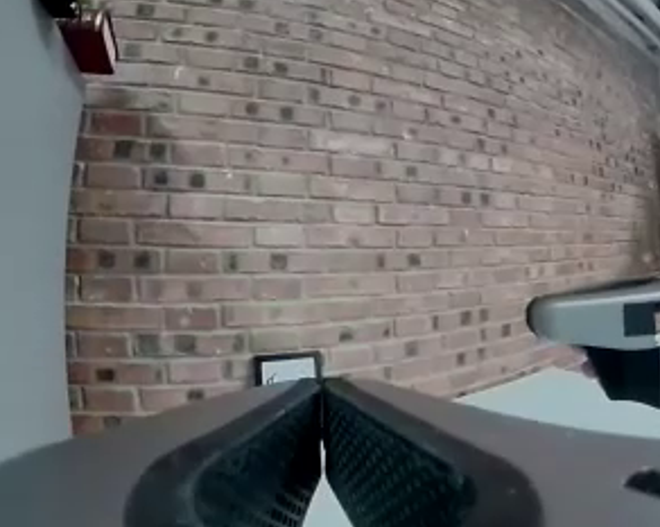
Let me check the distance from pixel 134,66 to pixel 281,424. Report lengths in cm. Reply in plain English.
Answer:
The distance from pixel 134,66 to pixel 281,424 is 83 centimeters.
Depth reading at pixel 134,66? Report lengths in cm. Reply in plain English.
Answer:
Seen from the camera, pixel 134,66 lies at a depth of 62 centimeters.
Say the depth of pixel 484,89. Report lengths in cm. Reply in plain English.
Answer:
The camera is separated from pixel 484,89 by 101 centimeters.
